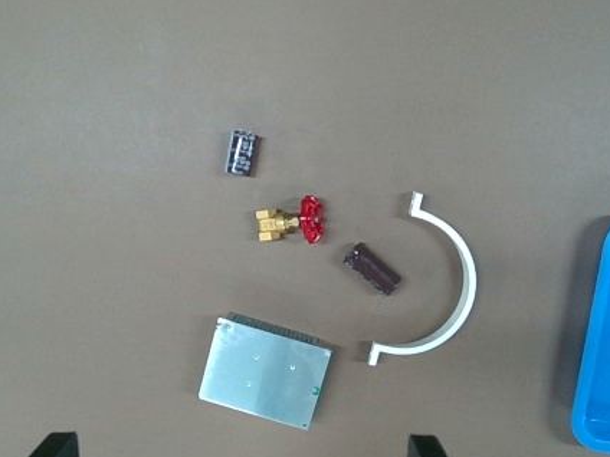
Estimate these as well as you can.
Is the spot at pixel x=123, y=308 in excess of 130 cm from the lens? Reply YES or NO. NO
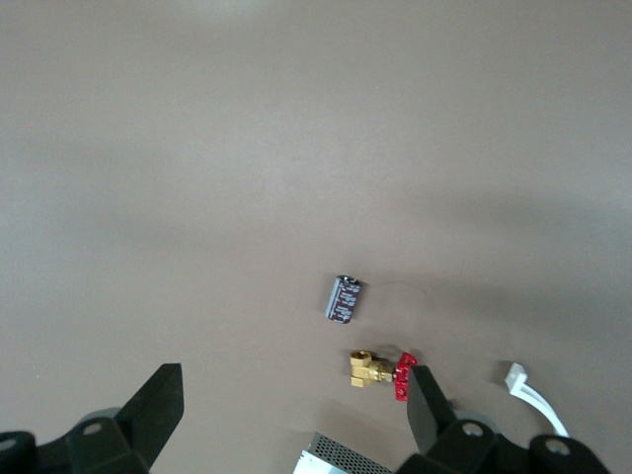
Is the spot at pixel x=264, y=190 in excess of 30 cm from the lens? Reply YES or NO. YES
